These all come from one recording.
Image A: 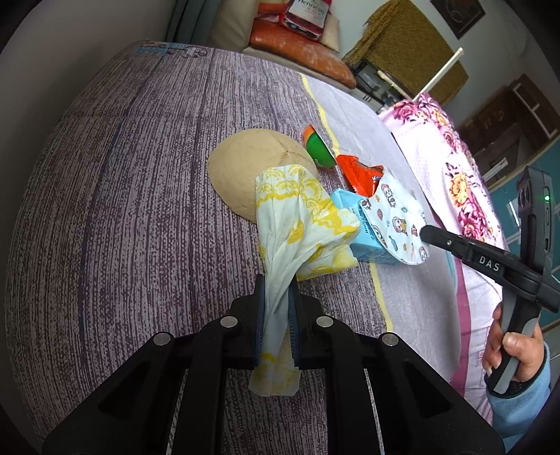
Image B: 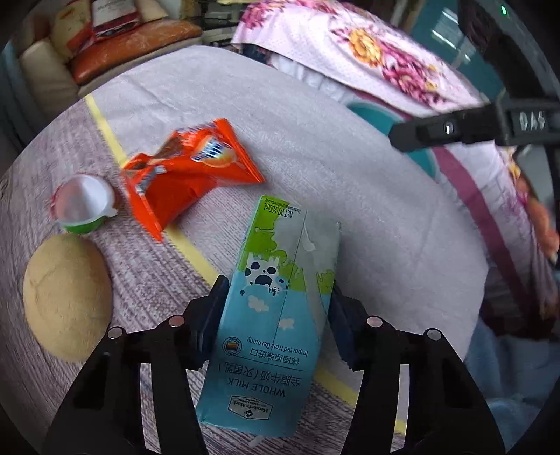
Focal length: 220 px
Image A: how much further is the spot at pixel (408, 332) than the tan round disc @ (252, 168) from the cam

Approximately 0.037m

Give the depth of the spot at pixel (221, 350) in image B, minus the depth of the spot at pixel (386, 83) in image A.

-1.128m

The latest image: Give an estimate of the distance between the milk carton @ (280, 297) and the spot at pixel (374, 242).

Approximately 0.107m

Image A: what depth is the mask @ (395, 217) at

Approximately 0.186m

